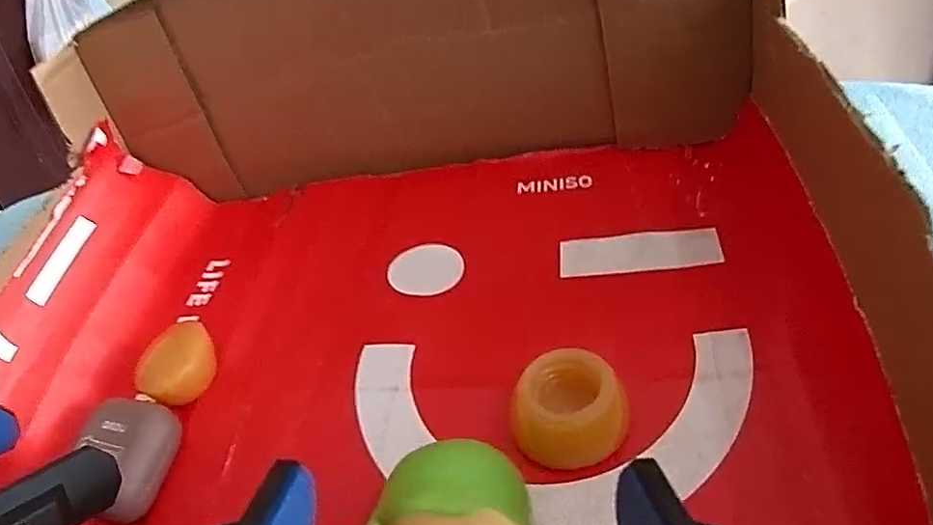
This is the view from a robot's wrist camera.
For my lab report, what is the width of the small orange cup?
The estimated width of the small orange cup is 3.4 cm.

